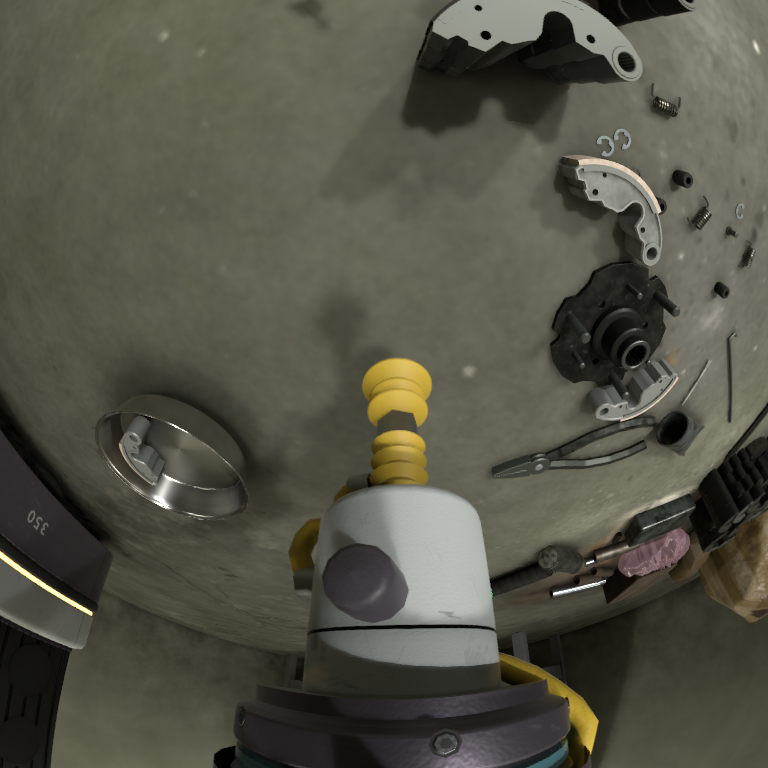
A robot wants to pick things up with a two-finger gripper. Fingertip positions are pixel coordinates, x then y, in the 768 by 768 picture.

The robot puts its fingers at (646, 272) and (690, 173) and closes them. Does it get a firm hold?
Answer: No

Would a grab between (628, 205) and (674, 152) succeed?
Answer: No

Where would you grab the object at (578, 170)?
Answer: [[593, 227], [641, 165]]

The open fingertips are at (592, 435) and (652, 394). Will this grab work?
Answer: No

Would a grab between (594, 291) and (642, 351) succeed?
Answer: Yes

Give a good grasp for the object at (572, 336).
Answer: [[580, 410], [628, 374]]

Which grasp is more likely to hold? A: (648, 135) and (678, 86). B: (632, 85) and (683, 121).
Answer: A

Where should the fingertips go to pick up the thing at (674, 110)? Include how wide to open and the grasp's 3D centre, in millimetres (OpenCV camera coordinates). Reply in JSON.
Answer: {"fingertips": [[647, 122], [669, 85]], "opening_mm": 33, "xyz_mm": [152, -155, 103]}

